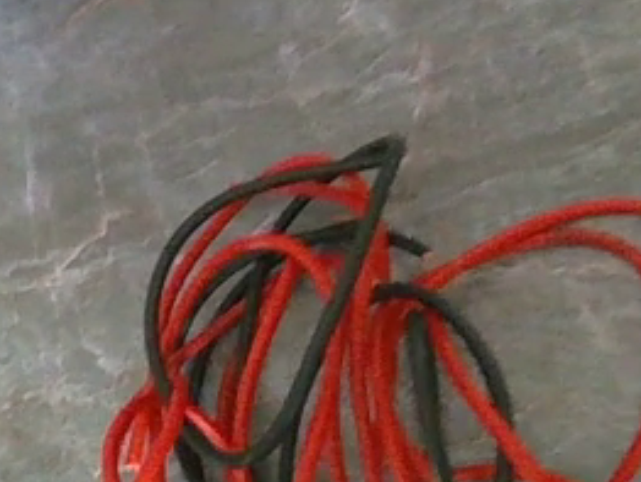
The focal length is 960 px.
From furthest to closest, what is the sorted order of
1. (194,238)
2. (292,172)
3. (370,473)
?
(194,238), (292,172), (370,473)

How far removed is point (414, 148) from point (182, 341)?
2.82 inches

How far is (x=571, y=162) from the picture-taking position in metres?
0.22

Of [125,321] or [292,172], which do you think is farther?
[125,321]

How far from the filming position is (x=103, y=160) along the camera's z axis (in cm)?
25.3

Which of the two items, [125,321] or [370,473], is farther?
[125,321]

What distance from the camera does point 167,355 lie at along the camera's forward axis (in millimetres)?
211

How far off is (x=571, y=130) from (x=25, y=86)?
147mm

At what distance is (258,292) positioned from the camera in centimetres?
22.6

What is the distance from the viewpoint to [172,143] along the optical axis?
0.25m

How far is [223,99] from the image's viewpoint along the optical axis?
0.814 ft

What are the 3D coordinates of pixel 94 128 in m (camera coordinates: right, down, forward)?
(-0.062, -0.031, 0.256)

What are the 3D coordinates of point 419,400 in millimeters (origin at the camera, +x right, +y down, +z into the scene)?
(20, 33, 203)

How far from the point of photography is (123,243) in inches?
9.63

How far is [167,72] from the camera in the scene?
25.5cm

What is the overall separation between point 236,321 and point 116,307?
3.6 centimetres

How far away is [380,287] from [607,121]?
6.8cm

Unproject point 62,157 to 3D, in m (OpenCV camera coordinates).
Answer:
(-0.071, -0.023, 0.256)

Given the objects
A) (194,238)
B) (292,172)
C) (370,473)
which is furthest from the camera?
(194,238)

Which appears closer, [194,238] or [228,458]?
[228,458]

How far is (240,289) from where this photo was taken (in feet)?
0.75

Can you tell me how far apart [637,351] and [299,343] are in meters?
0.07

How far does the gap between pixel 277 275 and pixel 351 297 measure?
41mm
